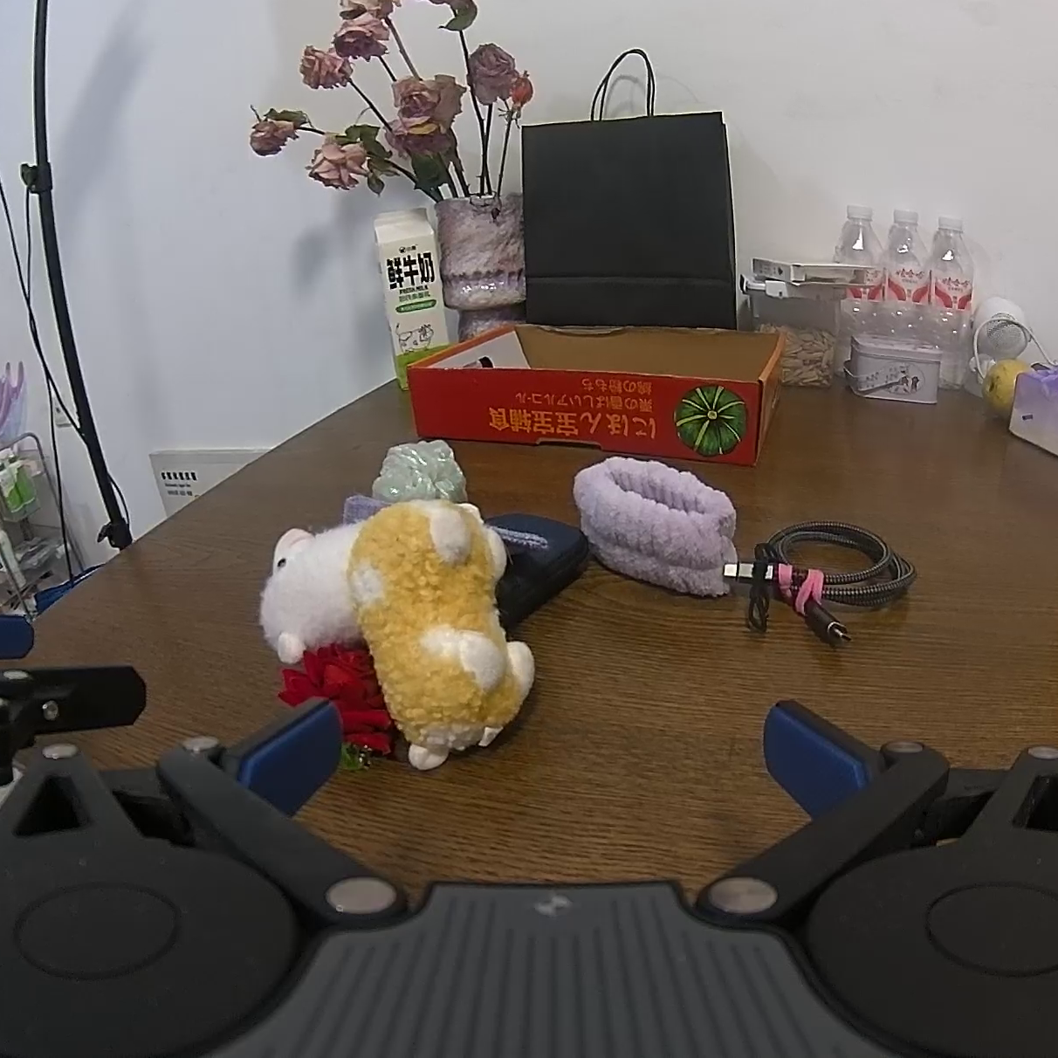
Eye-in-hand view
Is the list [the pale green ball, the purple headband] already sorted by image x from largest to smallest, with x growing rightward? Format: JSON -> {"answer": "no"}
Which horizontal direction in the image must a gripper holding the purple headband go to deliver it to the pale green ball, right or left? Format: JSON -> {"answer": "left"}
